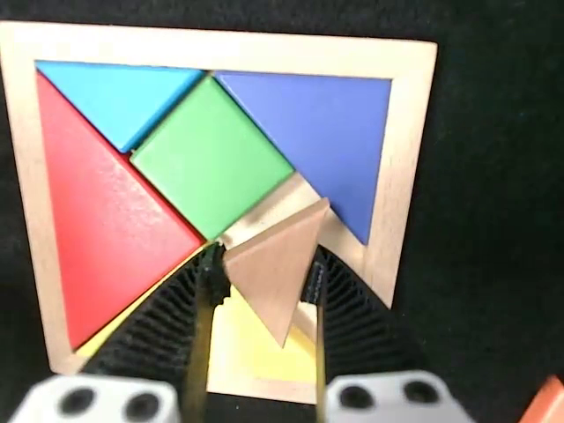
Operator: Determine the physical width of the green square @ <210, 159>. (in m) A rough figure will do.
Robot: 0.04 m
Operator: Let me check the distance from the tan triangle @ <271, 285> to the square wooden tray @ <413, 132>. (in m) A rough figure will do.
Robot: 0.06 m
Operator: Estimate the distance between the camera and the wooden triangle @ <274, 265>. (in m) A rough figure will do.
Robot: 0.11 m
